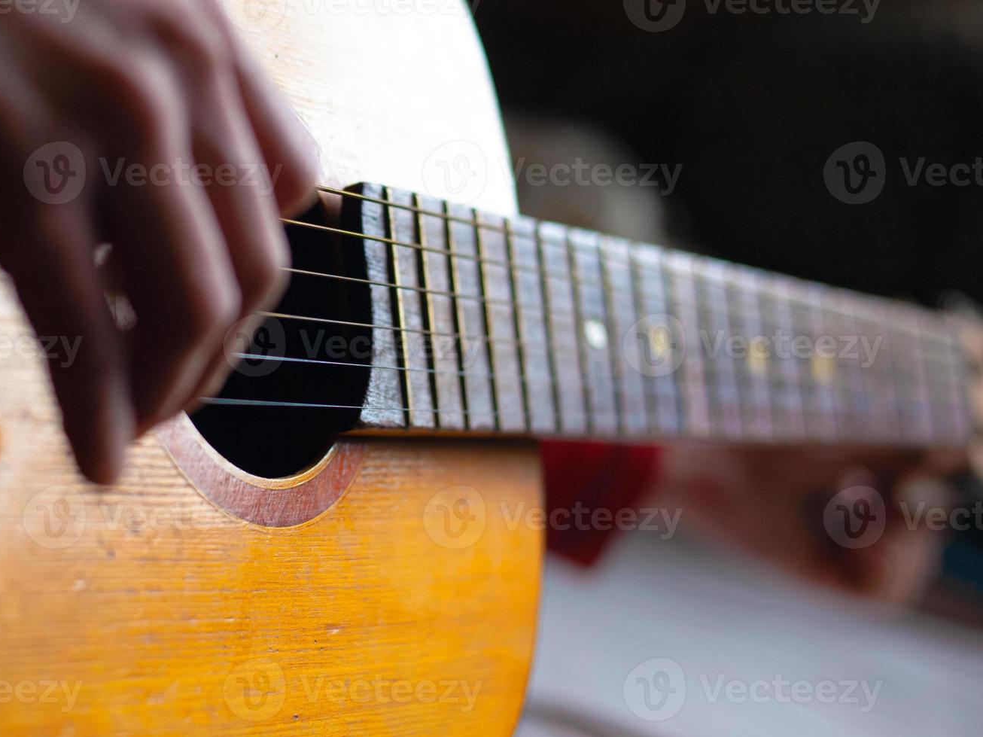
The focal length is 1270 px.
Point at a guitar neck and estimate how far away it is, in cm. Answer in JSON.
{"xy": [631, 339], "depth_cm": 37.7}
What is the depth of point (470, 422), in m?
0.314
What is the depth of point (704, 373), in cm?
40.3
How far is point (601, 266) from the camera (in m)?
0.370
